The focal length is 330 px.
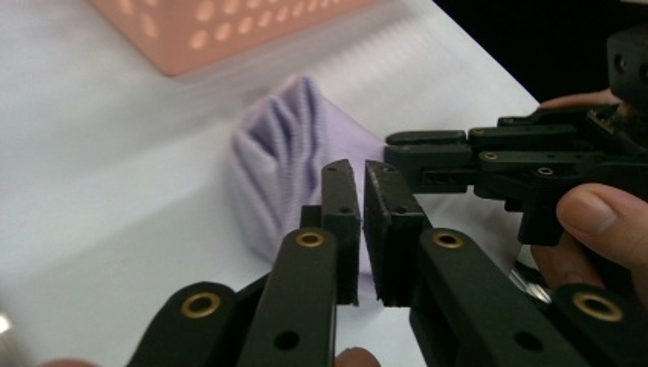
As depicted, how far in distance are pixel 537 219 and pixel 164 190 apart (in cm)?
15.5

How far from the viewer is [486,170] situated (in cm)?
14.6

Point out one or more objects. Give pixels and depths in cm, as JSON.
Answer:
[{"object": "sock", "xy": [291, 161], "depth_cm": 14.9}]

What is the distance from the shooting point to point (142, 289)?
0.375ft

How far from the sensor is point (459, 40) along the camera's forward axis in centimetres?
33.9

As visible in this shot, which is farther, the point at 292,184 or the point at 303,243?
the point at 292,184

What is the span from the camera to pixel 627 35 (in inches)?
6.12

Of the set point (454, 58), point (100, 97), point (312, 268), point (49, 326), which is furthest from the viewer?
point (454, 58)

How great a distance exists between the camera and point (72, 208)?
11.7 centimetres

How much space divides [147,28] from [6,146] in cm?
7.1

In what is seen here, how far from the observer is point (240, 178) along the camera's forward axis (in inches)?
5.84

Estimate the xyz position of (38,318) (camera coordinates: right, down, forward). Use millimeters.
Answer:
(-86, 41, 99)

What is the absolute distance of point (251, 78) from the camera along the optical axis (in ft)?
0.607

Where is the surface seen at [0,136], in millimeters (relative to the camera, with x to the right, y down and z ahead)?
(-115, -17, 118)

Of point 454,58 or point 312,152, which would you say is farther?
point 454,58

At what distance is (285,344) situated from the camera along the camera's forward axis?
5.0 centimetres

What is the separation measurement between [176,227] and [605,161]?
17.3cm

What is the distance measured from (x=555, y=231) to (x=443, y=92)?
0.535 feet
